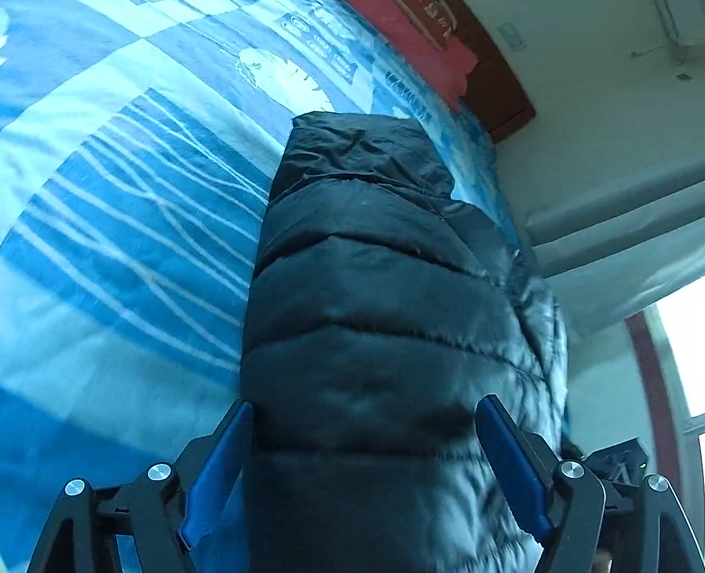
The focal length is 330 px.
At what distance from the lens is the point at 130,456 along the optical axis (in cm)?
9.7

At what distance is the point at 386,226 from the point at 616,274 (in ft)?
2.81

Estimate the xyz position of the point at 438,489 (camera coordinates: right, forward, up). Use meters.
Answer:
(0.030, 0.096, -0.070)

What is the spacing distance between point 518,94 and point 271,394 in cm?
185.4

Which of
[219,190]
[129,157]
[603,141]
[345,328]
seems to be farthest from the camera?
[603,141]

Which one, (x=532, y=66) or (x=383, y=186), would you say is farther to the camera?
(x=532, y=66)

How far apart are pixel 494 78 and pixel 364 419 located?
1771mm

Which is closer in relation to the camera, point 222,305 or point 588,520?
point 588,520

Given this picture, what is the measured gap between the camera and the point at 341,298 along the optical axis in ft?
0.40

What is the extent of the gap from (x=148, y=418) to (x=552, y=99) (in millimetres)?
2051

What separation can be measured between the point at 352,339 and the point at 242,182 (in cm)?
14.3

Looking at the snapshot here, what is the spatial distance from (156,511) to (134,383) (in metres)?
0.08

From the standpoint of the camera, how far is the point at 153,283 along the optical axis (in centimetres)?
13.5

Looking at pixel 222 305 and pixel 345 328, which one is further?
pixel 222 305

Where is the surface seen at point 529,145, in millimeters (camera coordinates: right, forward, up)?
(867, 1375, 728)

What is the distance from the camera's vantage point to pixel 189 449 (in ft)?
0.26

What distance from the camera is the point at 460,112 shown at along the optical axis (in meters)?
1.29

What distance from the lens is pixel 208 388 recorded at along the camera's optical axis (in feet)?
0.46

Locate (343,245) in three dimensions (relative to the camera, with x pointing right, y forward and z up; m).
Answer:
(-0.004, 0.137, 0.017)

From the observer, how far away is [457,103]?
115.2 centimetres

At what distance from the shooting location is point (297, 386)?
0.370 feet

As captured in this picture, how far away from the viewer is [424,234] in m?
0.15

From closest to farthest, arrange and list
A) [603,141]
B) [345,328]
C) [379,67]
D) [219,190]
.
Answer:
[345,328] → [219,190] → [379,67] → [603,141]
